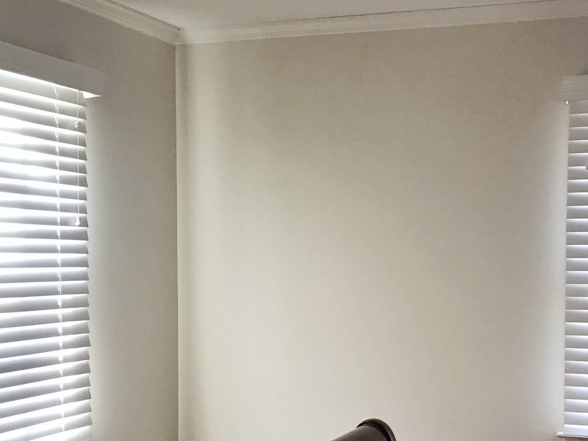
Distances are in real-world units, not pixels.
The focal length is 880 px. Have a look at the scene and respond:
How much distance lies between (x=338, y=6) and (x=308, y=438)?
180cm

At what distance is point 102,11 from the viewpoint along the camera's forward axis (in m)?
3.61

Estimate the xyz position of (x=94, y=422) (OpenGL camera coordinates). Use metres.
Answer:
(-0.78, -0.79, -3.49)

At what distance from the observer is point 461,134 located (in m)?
3.52

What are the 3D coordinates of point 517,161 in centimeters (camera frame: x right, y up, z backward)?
(88, 24, -342)

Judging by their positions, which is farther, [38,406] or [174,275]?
[174,275]

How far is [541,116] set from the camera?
338cm

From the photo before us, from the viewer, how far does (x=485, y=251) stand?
11.3 feet

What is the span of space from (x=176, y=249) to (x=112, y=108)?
28.1 inches

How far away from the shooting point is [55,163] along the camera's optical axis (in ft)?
10.9

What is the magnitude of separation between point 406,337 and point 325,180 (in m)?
0.76

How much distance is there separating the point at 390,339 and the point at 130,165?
4.23 feet

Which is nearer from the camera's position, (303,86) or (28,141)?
(28,141)

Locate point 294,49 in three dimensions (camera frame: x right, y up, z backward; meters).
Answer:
(0.01, 0.72, -3.86)

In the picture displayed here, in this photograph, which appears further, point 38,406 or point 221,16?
point 221,16

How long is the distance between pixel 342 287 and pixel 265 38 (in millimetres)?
1123

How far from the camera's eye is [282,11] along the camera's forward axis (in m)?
3.68

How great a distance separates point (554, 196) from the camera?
3354mm

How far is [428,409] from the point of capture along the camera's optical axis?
3.51m

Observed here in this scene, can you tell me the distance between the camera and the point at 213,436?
3.92m

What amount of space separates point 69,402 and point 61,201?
0.75 metres
